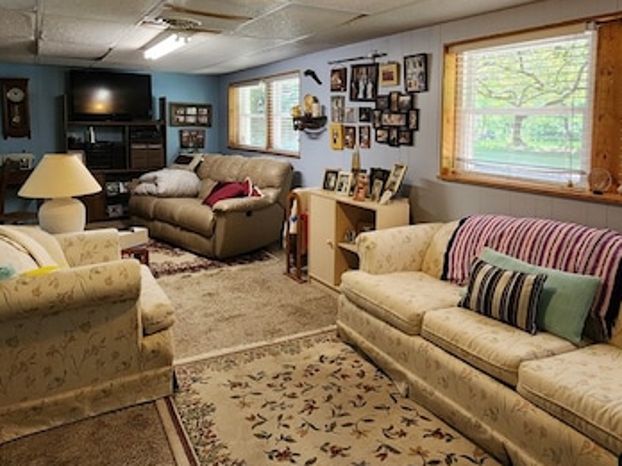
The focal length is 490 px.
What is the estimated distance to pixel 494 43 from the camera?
3066 mm

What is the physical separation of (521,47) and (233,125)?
4.83 metres

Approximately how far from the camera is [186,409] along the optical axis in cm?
259

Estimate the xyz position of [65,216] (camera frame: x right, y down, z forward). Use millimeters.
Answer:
(-1704, -143, 3507)

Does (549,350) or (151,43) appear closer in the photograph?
(549,350)

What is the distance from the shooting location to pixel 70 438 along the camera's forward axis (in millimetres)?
2384

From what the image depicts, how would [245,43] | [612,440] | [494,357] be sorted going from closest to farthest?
1. [612,440]
2. [494,357]
3. [245,43]

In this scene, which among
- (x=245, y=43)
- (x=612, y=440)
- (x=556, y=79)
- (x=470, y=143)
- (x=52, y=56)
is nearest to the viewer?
(x=612, y=440)

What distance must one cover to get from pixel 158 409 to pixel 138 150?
5129mm

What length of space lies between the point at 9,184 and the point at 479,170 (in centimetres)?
568

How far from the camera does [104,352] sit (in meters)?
2.51

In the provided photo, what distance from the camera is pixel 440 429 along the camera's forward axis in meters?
2.41

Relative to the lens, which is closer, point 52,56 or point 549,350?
point 549,350

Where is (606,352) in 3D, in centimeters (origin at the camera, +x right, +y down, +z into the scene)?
(130, 51, 217)

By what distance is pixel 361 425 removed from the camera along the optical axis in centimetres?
245

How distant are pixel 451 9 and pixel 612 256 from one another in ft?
5.86

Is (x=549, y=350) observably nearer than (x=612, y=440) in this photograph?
No

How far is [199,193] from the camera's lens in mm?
6413

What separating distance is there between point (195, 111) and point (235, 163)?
5.45 ft

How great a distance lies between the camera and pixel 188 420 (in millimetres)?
2495

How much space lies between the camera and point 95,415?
2.54 m

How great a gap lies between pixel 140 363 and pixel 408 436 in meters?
1.35

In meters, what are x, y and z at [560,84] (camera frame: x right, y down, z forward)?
(1.50, -0.90, 2.76)
